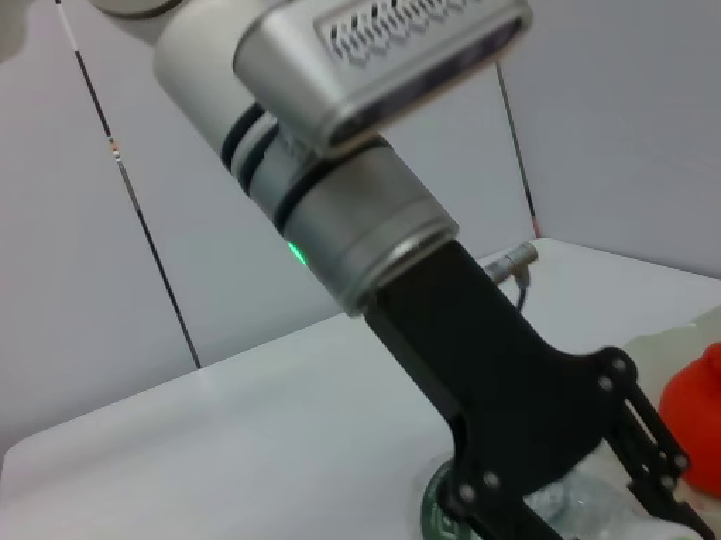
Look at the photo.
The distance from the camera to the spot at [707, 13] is 24.5 inches.
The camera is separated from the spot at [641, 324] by 26.2 inches.
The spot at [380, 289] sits 12.4 inches from the camera.
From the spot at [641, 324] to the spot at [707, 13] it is 9.4 inches.
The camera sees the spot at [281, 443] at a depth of 25.8 inches.
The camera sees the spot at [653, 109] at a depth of 28.2 inches.
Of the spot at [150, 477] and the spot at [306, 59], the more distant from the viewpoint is the spot at [150, 477].
